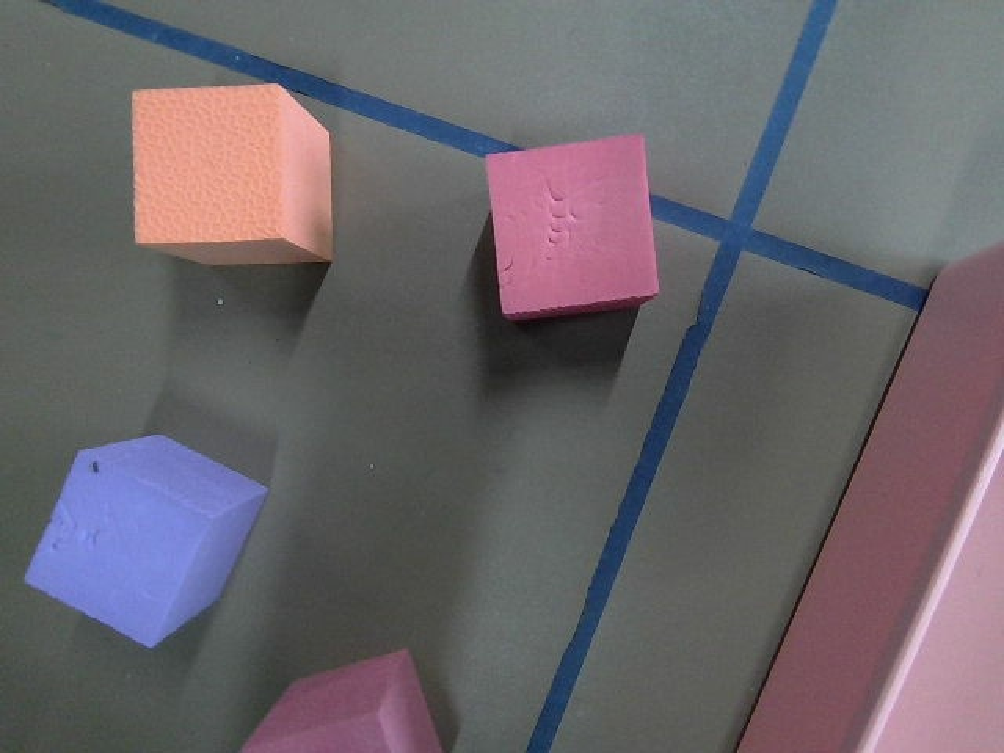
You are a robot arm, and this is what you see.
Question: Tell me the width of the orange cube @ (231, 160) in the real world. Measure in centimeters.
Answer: 8.1 cm

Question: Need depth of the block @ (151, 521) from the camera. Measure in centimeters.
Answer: 28.8 cm

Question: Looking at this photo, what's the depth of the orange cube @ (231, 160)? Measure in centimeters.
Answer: 28.1 cm

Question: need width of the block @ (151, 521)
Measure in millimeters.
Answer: 79 mm

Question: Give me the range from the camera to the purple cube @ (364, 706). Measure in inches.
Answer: 11.5 in

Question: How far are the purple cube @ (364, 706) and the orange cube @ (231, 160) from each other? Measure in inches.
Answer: 8.8 in

